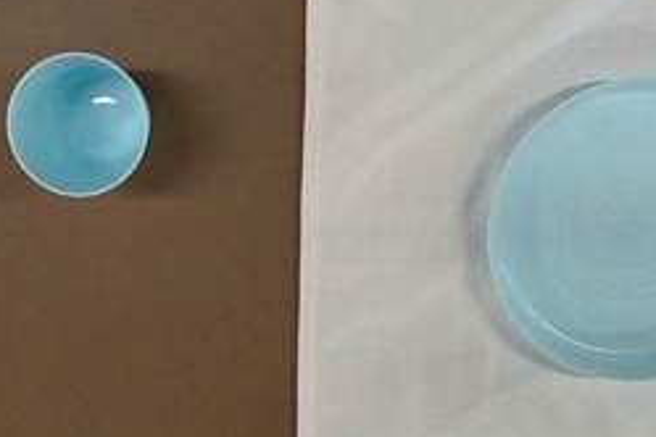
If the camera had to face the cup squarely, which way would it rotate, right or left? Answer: left
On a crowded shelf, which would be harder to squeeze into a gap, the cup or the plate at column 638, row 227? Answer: the plate
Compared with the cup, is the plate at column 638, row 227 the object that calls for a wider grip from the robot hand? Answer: yes
